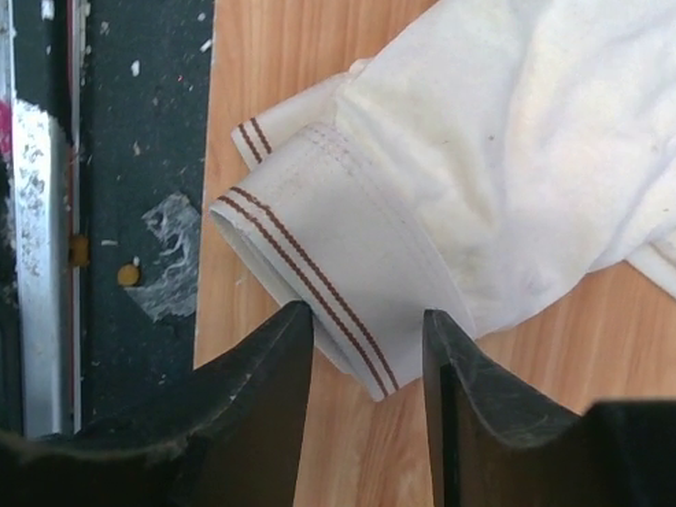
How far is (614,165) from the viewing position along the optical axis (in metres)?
0.164

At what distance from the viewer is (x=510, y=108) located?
0.157m

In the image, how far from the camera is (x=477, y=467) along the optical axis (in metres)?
0.065

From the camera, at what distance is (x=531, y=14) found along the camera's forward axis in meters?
0.152

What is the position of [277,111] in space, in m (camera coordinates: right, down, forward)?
(-0.015, -0.037, 0.157)

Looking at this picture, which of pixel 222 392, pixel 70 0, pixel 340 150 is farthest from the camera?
pixel 70 0

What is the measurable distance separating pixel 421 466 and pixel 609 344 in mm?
79

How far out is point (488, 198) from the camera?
0.155m

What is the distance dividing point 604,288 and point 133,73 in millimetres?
164

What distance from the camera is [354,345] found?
0.486 feet

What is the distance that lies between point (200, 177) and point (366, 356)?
0.080 metres

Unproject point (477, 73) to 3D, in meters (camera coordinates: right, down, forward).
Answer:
(0.037, -0.047, 0.151)

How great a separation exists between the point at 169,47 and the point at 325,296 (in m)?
0.091

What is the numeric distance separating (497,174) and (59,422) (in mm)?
152

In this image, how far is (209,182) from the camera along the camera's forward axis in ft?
0.554

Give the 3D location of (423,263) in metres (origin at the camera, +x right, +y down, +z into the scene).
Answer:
(0.022, 0.003, 0.146)

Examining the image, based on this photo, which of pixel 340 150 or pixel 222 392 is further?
pixel 340 150

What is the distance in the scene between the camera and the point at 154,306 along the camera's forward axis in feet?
0.652

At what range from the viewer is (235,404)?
0.088 meters

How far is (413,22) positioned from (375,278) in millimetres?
68

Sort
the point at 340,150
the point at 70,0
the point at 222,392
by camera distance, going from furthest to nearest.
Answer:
the point at 70,0, the point at 340,150, the point at 222,392

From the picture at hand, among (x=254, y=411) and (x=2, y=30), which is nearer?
(x=254, y=411)

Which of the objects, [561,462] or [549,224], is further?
[549,224]
